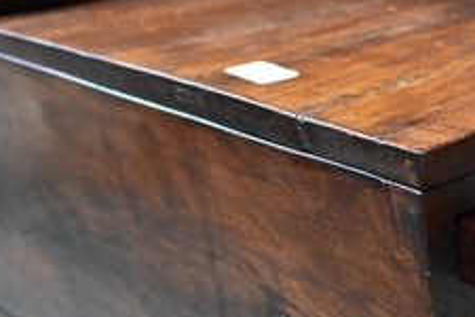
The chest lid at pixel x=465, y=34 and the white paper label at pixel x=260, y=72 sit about 6.2 inches from each other.
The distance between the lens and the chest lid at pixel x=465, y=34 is 41.7 inches.
